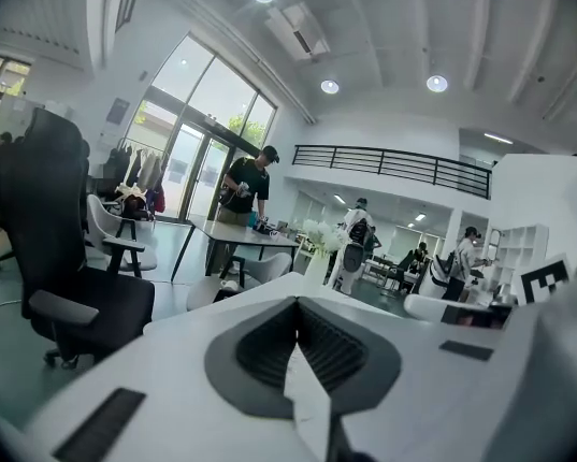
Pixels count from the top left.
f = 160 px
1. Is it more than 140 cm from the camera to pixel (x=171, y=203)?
yes
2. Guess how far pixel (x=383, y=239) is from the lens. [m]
6.744
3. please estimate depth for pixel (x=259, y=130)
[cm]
447.1
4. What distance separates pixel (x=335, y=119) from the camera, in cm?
467.5
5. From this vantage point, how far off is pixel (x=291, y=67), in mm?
3719
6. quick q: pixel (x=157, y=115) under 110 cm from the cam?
no
